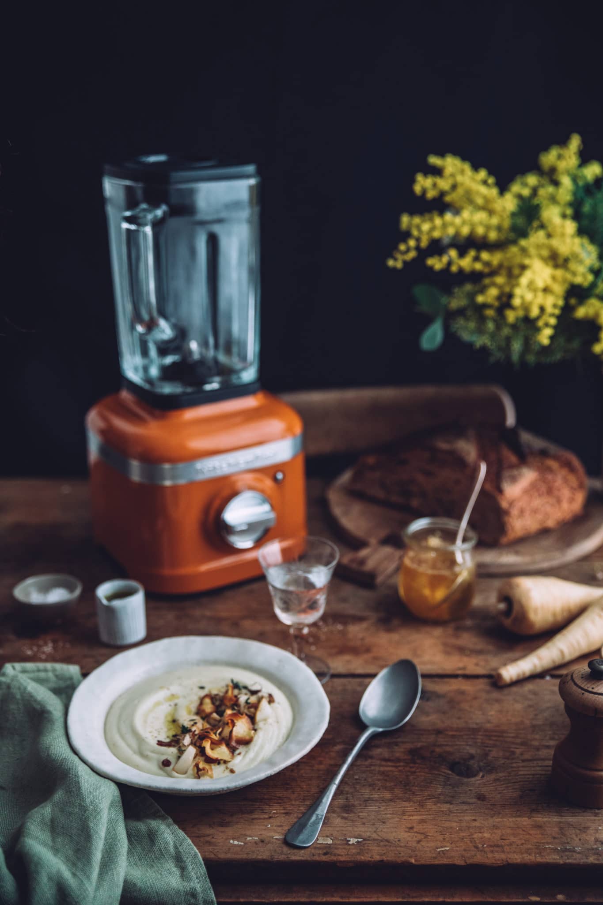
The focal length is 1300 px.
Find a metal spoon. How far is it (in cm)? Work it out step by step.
Pixel: (377, 718)
Opposite edges: (294, 844), (413, 663)
Size in the image = √((413 − 294)² + (844 − 663)²) = 217 px
Actual size ≈ 17.0 cm
Distance = focal length × actual size ÷ size in the image = 1300 × 17.0 ÷ 217 = 101.8 cm
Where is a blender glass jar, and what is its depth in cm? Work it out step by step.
Pixel: (184, 273)
Opposite edges: (176, 157), (193, 402)
Size in the image = √((193 − 176)² + (402 − 157)²) = 246 px
Actual size ≈ 23.2 cm
Distance = focal length × actual size ÷ size in the image = 1300 × 23.2 ÷ 246 = 122.6 cm
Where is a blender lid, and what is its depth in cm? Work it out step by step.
Pixel: (177, 168)
Opposite edges: (103, 168), (257, 170)
Size in the image = √((257 − 103)² + (170 − 168)²) = 154 px
Actual size ≈ 13.4 cm
Distance = focal length × actual size ÷ size in the image = 1300 × 13.4 ÷ 154 = 113.1 cm
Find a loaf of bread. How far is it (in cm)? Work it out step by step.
Pixel: (453, 475)
Opposite edges: (355, 468), (585, 493)
Size in the image = √((585 − 355)² + (493 − 468)²) = 231 px
Actual size ≈ 23.1 cm
Distance = focal length × actual size ÷ size in the image = 1300 × 23.1 ÷ 231 = 130.0 cm
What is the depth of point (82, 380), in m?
1.434
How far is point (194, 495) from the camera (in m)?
1.145
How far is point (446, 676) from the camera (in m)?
1.073
